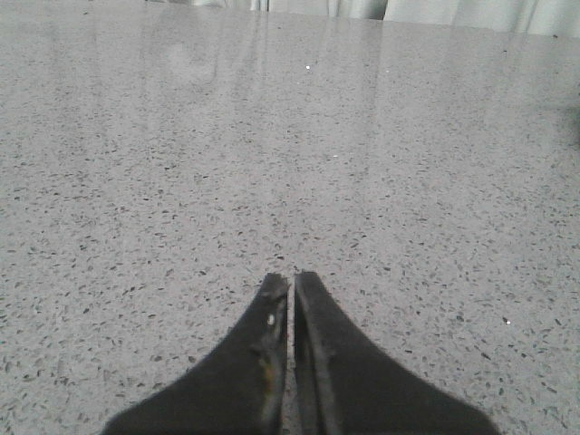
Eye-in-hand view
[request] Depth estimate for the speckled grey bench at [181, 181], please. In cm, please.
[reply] It's roughly 24.5cm from the lens.
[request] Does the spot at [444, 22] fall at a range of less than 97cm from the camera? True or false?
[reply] true
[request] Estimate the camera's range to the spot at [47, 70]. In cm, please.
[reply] Maybe 36.6cm.
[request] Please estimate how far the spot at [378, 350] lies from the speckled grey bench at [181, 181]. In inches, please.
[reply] Estimated: 7.4in.
